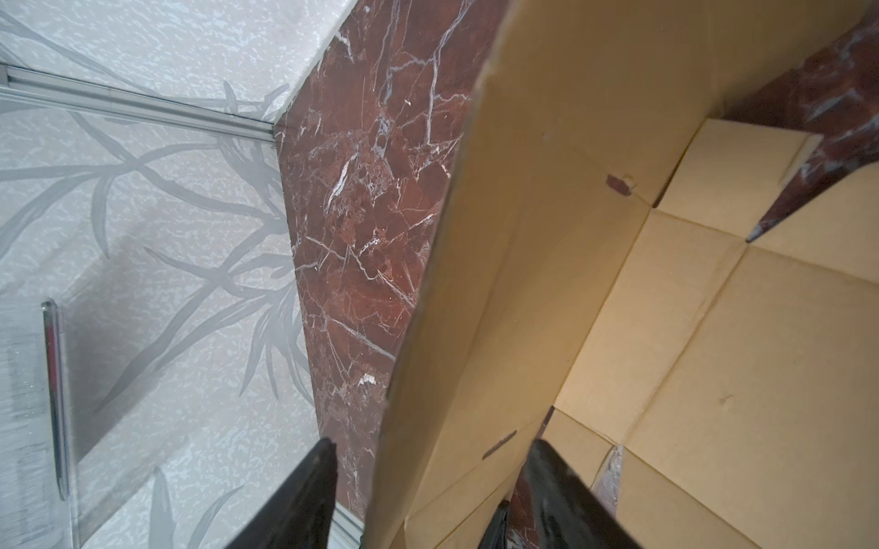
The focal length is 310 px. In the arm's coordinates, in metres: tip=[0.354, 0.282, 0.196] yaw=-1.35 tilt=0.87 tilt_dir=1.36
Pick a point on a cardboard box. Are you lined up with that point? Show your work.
Cardboard box: pixel (694, 341)
Where the gripper would land if lowered straight down: (618, 330)
Gap right in the picture ≈ 0.040 m
Gap up in the picture ≈ 0.002 m
Picture right, in the arm's axes = (cos(yaw), sin(yaw)) = (cos(-1.35), sin(-1.35)) = (0.219, -0.976)
Picture up, in the arm's axes = (-sin(yaw), cos(yaw)) = (0.976, 0.219)
Move = gap right · picture right + gap up · picture up = 0.040 · (0.219, -0.976) + 0.002 · (0.976, 0.219) = (0.011, -0.039) m
Goal = tip + move = (0.354, 0.282) + (0.011, -0.039) = (0.365, 0.243) m
Distance to move = √(0.011² + (-0.039)²) = 0.041 m
Lined up (within 0.02 m)? 0.041 ≥ 0.02, so no
